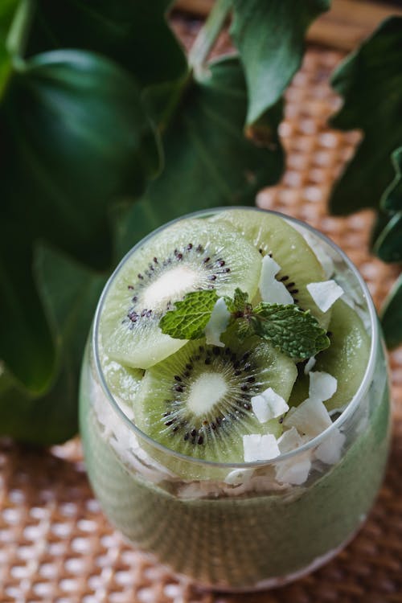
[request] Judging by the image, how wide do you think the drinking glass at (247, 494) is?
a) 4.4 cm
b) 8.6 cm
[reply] b) 8.6 cm
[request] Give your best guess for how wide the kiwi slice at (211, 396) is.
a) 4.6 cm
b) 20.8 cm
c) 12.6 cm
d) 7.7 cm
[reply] a) 4.6 cm
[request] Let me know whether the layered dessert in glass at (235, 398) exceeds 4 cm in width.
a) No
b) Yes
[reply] b) Yes
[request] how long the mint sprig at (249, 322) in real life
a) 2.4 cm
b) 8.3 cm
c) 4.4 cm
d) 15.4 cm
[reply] c) 4.4 cm
